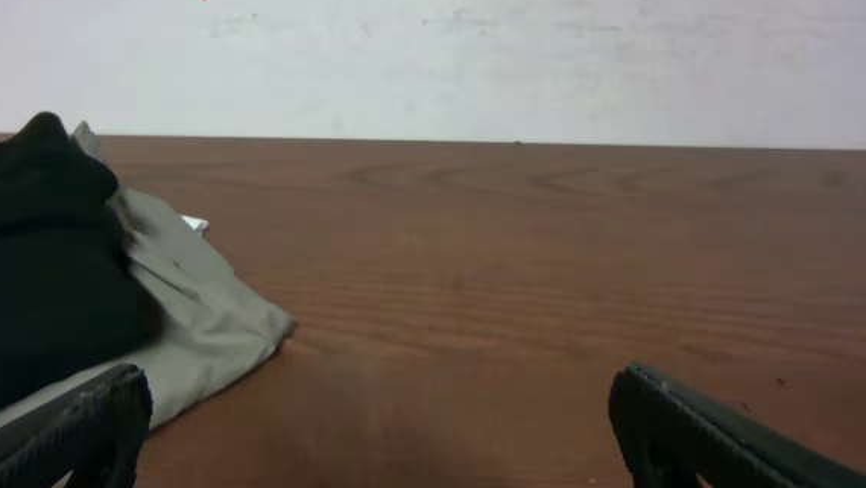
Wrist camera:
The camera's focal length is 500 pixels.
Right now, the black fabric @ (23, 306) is 22.8 cm from the gripper tips.
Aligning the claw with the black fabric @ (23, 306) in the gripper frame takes 17.6 cm to the left and 7.4 cm down.
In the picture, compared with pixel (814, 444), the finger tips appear higher.
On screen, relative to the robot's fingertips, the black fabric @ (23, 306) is higher.
